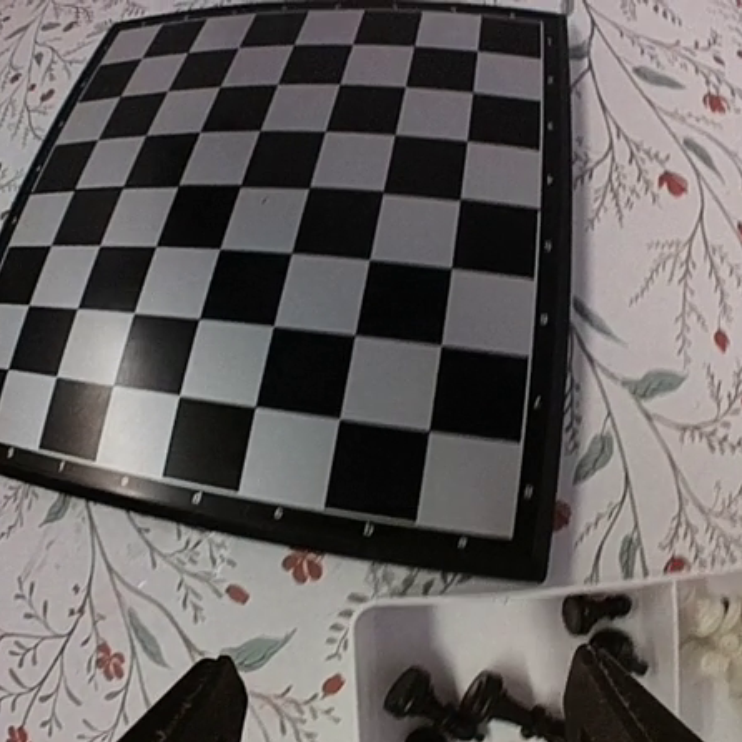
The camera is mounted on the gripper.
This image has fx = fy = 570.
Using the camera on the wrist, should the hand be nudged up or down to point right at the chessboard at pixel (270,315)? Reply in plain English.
Needs to go up.
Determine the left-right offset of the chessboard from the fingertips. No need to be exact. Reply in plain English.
For the chessboard: 5 centimeters left.
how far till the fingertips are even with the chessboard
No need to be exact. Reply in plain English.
Something like 14 centimeters.
